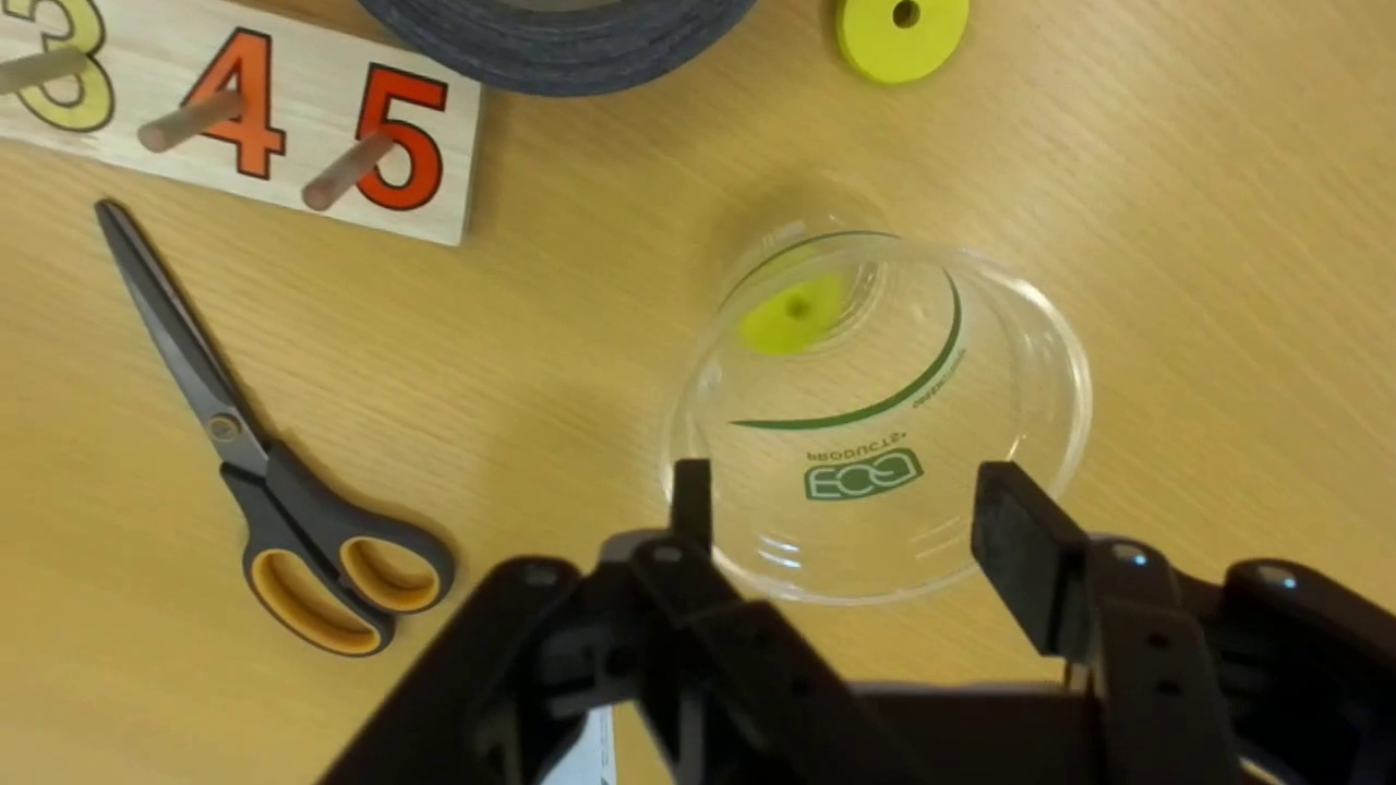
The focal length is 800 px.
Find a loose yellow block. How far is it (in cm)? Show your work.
Location: (895, 56)
Endpoints: (838, 42), (960, 42)
Size in the image = 960 - 838 = 122 px
True size ~ 3.4 cm
Depth = focal length * true size / size in the image = 800 * 3.4 / 122 = 22.3 cm
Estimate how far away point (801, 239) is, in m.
0.26
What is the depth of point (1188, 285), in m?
0.28
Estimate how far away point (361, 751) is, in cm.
8.4
